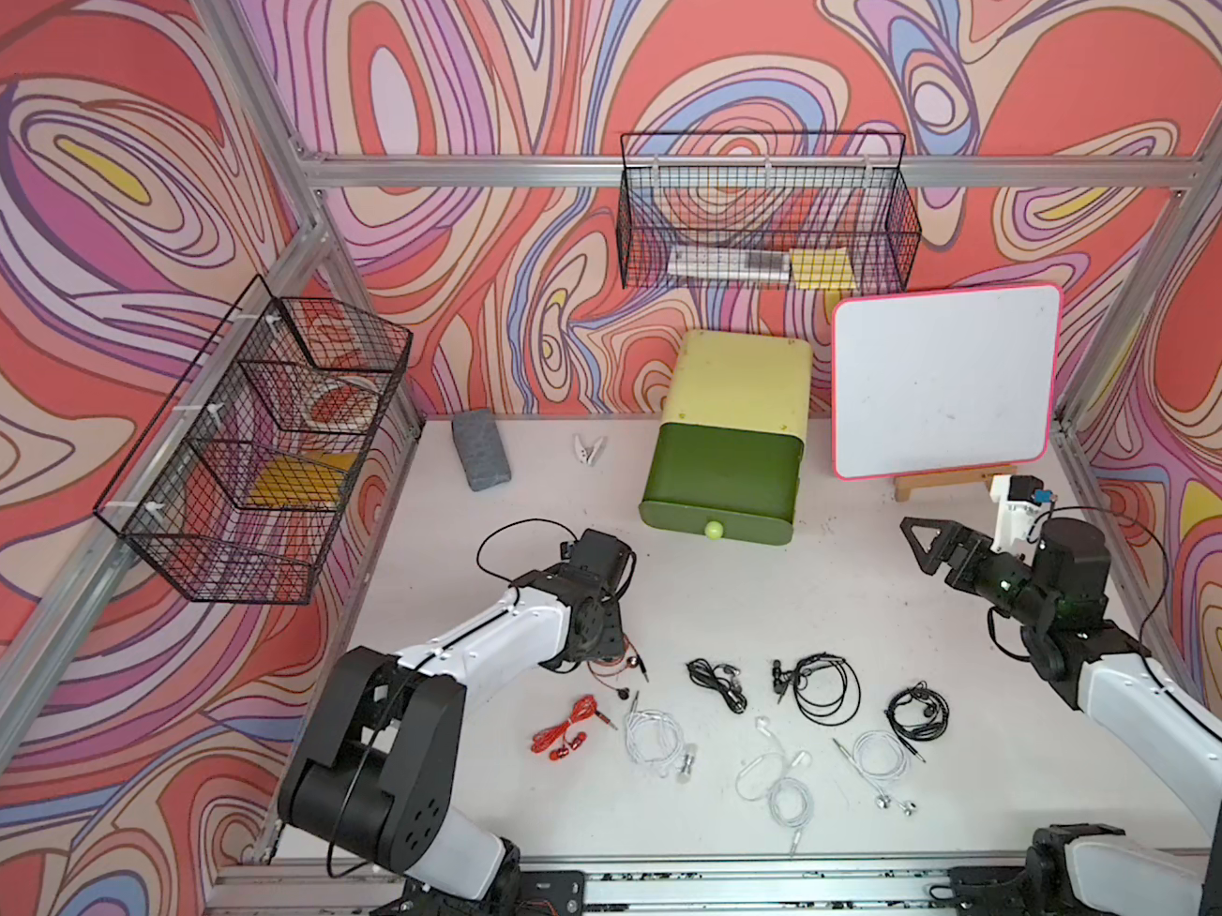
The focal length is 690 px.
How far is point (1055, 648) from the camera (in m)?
0.644
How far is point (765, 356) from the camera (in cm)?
99.5
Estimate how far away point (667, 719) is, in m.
0.880
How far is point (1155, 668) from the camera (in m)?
0.580
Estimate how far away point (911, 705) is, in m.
0.895
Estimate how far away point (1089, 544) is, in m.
0.652
